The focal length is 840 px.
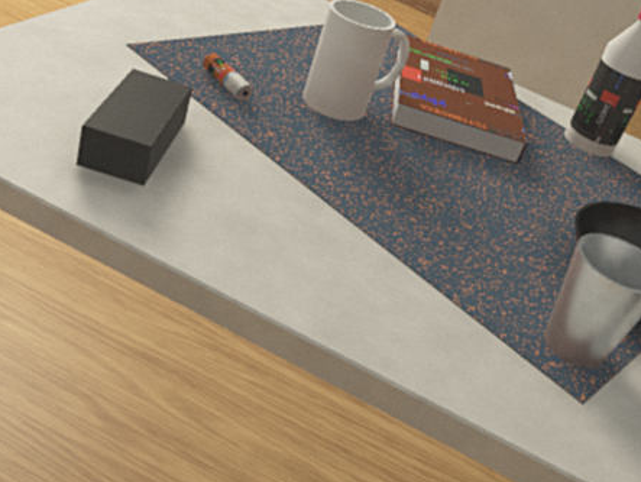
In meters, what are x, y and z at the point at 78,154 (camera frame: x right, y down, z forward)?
(-0.184, -0.067, 0.649)

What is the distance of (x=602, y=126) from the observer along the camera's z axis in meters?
0.935

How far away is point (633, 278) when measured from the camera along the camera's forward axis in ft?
2.038

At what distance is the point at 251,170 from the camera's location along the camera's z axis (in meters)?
0.721

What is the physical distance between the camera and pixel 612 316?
58.3cm

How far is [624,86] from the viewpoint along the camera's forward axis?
906 mm

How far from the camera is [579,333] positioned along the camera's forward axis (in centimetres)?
60.2

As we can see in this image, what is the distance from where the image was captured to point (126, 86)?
702 millimetres

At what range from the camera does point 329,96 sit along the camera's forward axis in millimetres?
830

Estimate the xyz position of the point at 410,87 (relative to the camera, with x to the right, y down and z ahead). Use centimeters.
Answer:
(9.7, -16.6, 89.3)

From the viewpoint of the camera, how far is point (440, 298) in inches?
25.40

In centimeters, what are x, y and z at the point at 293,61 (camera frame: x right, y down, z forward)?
(-3.0, -20.0, 92.7)

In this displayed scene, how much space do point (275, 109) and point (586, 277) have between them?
368mm
